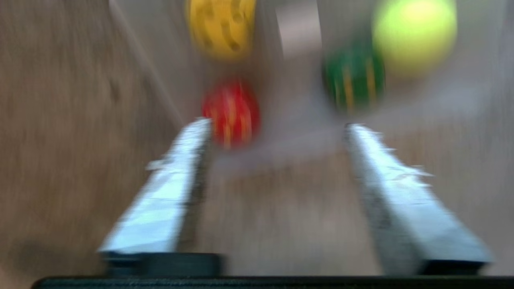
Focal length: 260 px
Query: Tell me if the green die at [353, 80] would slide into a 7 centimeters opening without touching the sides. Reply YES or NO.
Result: YES.
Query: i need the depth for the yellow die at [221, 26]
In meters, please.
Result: 0.212 meters or so.
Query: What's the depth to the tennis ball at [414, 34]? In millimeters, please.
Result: It's about 212 millimeters away.
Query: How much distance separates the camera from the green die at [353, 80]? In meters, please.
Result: It's roughly 0.240 meters from the lens.
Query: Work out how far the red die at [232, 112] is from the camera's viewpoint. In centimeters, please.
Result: Depth: 25.1 centimeters.
